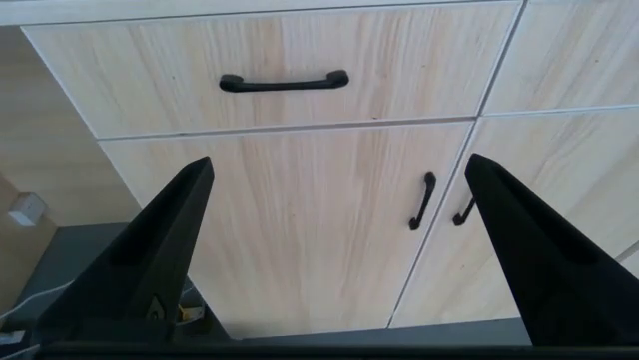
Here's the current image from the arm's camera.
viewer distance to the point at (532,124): 45.1cm
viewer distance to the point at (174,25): 29.5cm
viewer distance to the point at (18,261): 111.0cm
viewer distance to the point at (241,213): 52.5cm
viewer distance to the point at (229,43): 31.5cm
